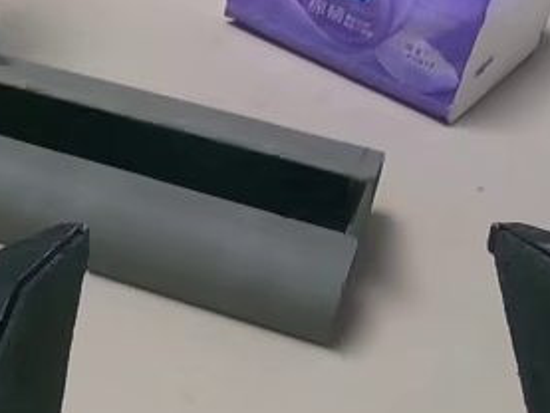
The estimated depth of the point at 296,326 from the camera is 22 centimeters.
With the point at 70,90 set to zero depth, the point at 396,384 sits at -4 centimeters.
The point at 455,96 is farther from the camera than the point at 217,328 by 9 centimeters.
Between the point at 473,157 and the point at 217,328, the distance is 14 centimeters.
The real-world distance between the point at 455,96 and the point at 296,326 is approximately 14 centimeters.
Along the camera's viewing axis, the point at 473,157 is 31 centimeters out.
